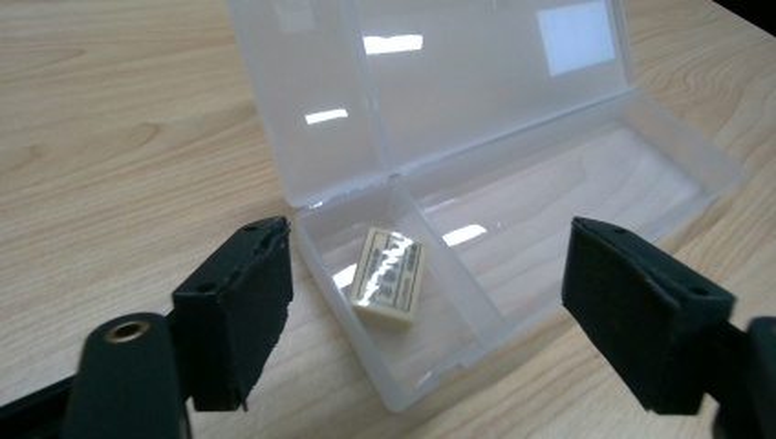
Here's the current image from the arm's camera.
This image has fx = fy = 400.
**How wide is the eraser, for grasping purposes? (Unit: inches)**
Maybe 0.9 inches.

